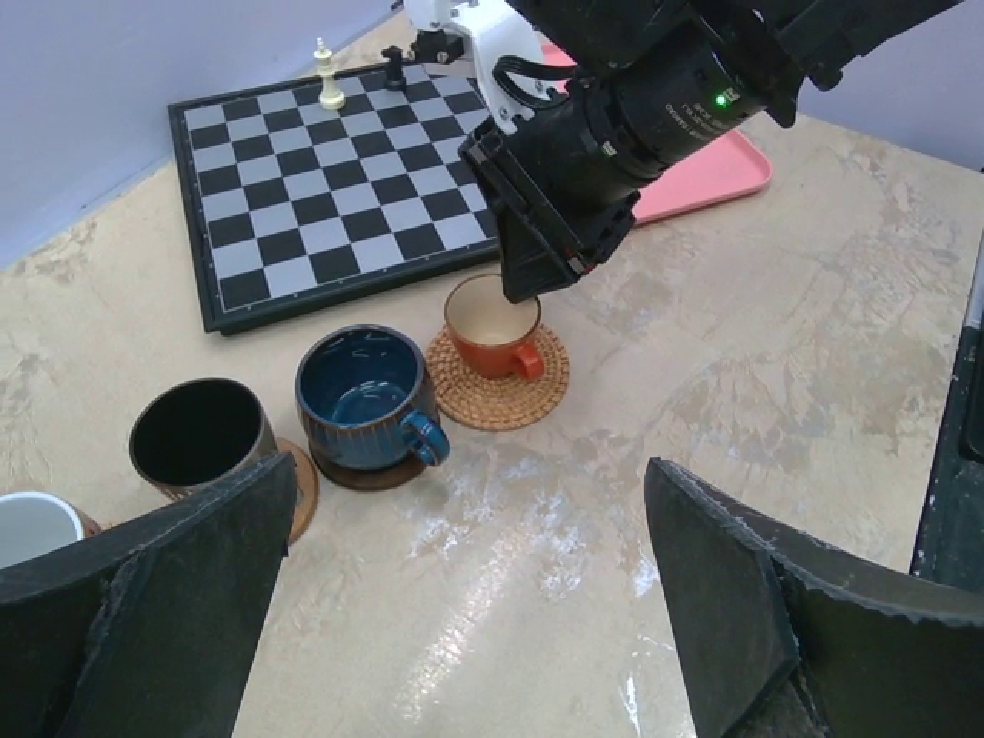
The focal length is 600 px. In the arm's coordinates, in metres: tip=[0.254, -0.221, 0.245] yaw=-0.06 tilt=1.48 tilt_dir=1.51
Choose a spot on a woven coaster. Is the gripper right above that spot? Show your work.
Woven coaster: pixel (511, 403)
Where the gripper would land: (491, 664)
Error right in the picture: about 0.014 m
Error up in the picture: about 0.168 m
Picture right, in the arm's axes = (cos(yaw), sin(yaw)) = (cos(-0.06), sin(-0.06)) = (0.998, -0.060)
Picture up, in the arm's axes = (-sin(yaw), cos(yaw)) = (0.060, 0.998)
Move = error right * picture right + error up * picture up = 0.014 * (0.998, -0.060) + 0.168 * (0.060, 0.998) = (0.024, 0.167) m
New position = tip + move = (0.254, -0.221) + (0.024, 0.167) = (0.278, -0.054) m
Length of the move = sqrt(0.024^2 + 0.167^2) = 0.169 m
Lined up (within 0.02 m)? 0.169 >= 0.02, so no
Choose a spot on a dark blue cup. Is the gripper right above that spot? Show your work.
Dark blue cup: pixel (366, 403)
Where the gripper would land: (491, 664)
Error right in the picture: about -0.086 m
Error up in the picture: about 0.162 m
Picture right, in the arm's axes = (cos(yaw), sin(yaw)) = (cos(-0.06), sin(-0.06)) = (0.998, -0.060)
Picture up, in the arm's axes = (-sin(yaw), cos(yaw)) = (0.060, 0.998)
Move = error right * picture right + error up * picture up = -0.086 * (0.998, -0.060) + 0.162 * (0.060, 0.998) = (-0.076, 0.167) m
New position = tip + move = (0.254, -0.221) + (-0.076, 0.167) = (0.178, -0.054) m
Length of the move = sqrt((-0.076)^2 + 0.167^2) = 0.183 m
Lined up (within 0.02 m)? 0.183 >= 0.02, so no
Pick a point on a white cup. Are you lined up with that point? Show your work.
White cup: pixel (39, 523)
Where the gripper would land: (491, 664)
Error right in the picture: about -0.221 m
Error up in the picture: about 0.048 m
Picture right, in the arm's axes = (cos(yaw), sin(yaw)) = (cos(-0.06), sin(-0.06)) = (0.998, -0.060)
Picture up, in the arm's axes = (-sin(yaw), cos(yaw)) = (0.060, 0.998)
Move = error right * picture right + error up * picture up = -0.221 * (0.998, -0.060) + 0.048 * (0.060, 0.998) = (-0.218, 0.061) m
New position = tip + move = (0.254, -0.221) + (-0.218, 0.061) = (0.036, -0.160) m
Length of the move = sqrt((-0.218)^2 + 0.061^2) = 0.226 m
Lined up (within 0.02 m)? 0.226 >= 0.02, so no
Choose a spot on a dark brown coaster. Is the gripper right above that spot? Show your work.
Dark brown coaster: pixel (380, 480)
Where the gripper would land: (491, 664)
Error right in the picture: about -0.072 m
Error up in the picture: about 0.109 m
Picture right, in the arm's axes = (cos(yaw), sin(yaw)) = (cos(-0.06), sin(-0.06)) = (0.998, -0.060)
Picture up, in the arm's axes = (-sin(yaw), cos(yaw)) = (0.060, 0.998)
Move = error right * picture right + error up * picture up = -0.072 * (0.998, -0.060) + 0.109 * (0.060, 0.998) = (-0.065, 0.113) m
New position = tip + move = (0.254, -0.221) + (-0.065, 0.113) = (0.189, -0.108) m
Length of the move = sqrt((-0.065)^2 + 0.113^2) = 0.130 m
Lined up (within 0.02 m)? 0.130 >= 0.02, so no
